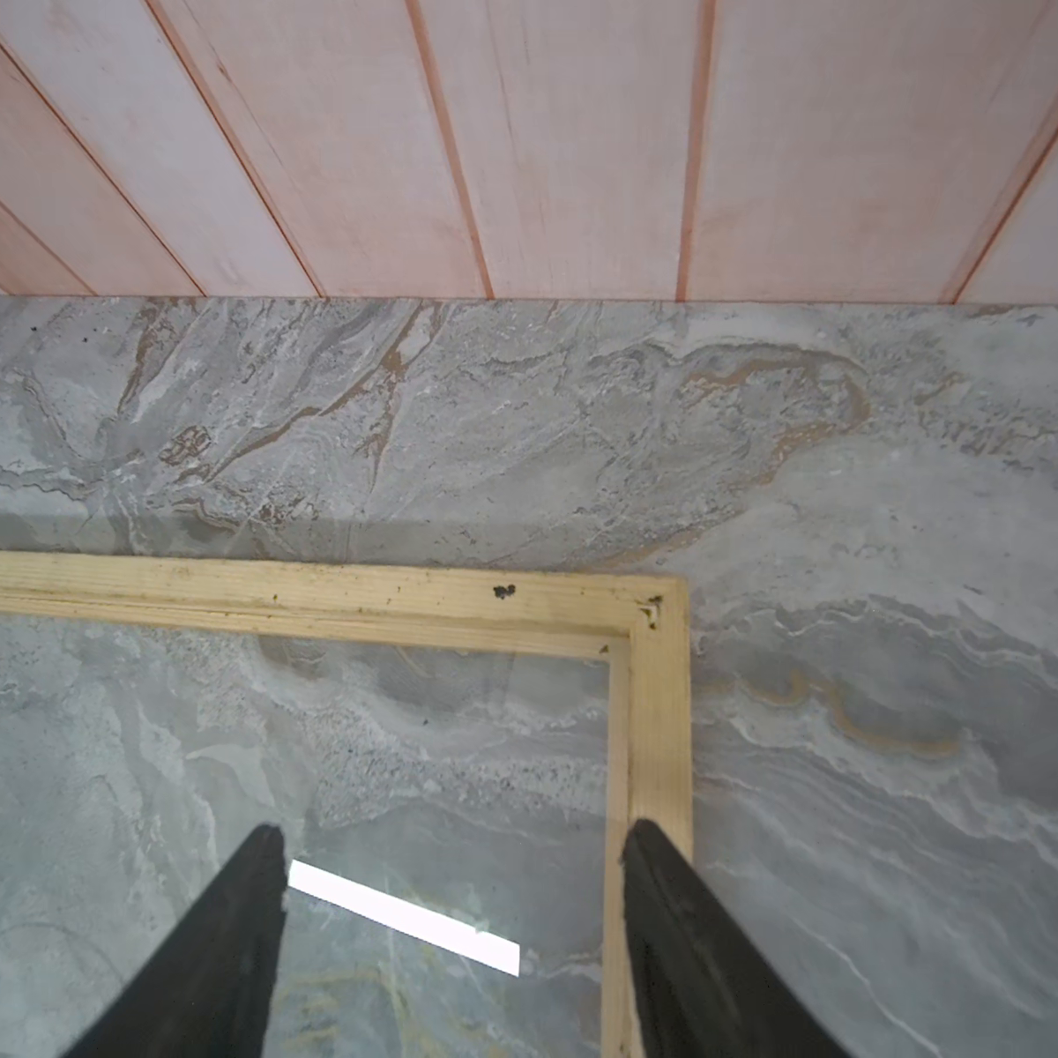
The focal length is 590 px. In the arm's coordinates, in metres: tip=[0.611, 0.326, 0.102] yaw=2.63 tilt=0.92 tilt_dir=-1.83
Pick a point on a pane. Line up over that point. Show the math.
Pane: pixel (84, 755)
Spot straight below the gripper: (534, 828)
Error right in the image ≈ -0.161 m
Error up in the image ≈ 0.022 m
Image right, in the arm's axes = (cos(yaw), sin(yaw)) = (cos(2.63), sin(2.63)) = (-0.872, 0.490)
Image up, in the arm's axes = (-sin(yaw), cos(yaw)) = (-0.490, -0.872)
Move = error right × image right + error up × image up = -0.161 × (-0.872, 0.490) + 0.022 × (-0.490, -0.872) = (0.130, -0.098) m
Goal = tip + move = (0.611, 0.326) + (0.130, -0.098) = (0.741, 0.228) m
Length of the move = √(0.130² + (-0.098)²) = 0.163 m
Already lined up (within 0.02 m)? 0.163 ≥ 0.02, so no
